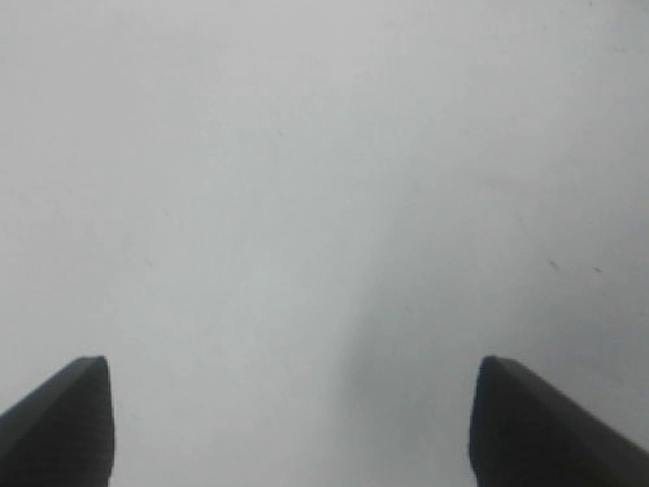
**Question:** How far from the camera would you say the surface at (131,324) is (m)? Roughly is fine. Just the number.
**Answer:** 0.26

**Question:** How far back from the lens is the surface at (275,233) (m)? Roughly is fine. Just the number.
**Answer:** 0.26

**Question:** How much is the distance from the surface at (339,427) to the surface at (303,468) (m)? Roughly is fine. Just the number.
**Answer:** 0.02

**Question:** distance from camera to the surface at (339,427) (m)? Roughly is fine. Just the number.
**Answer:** 0.25

